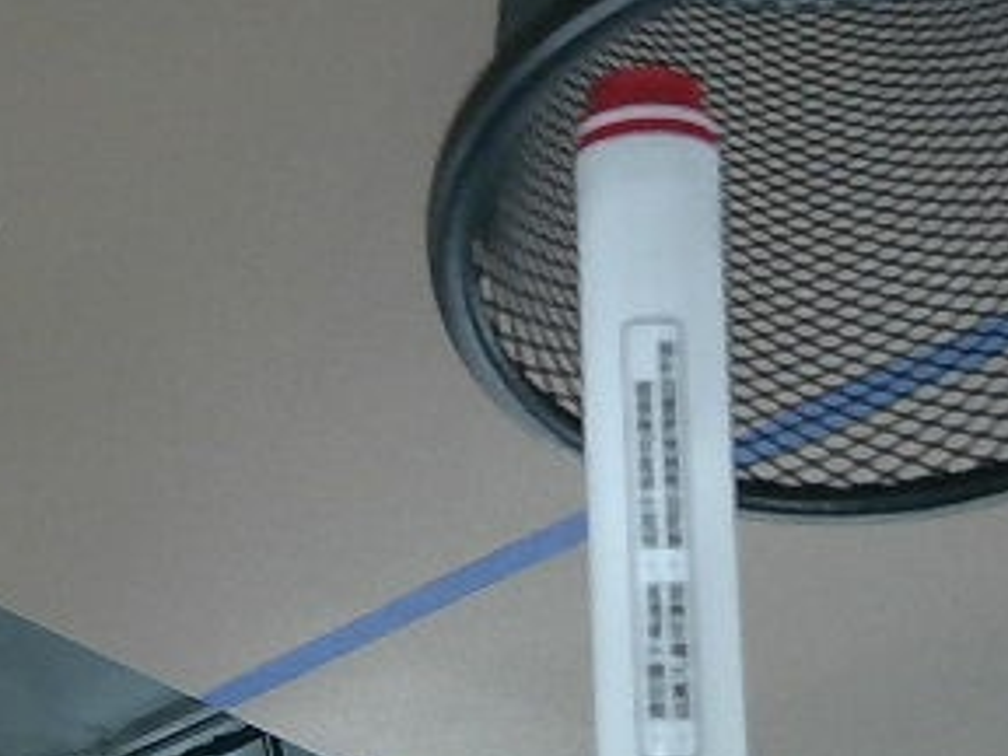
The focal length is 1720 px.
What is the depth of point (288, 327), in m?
0.322
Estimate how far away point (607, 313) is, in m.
0.141
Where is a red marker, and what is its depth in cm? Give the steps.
Pixel: (652, 621)
Edge pixels: (591, 664), (742, 657)
Apparent size = sqrt((742 - 591)**2 + (664 - 657)**2) = 151 px
True size ~ 1.2 cm
Depth = focal length * true size / apparent size = 1720 * 1.2 / 151 = 13.7 cm
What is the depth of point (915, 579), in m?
0.393
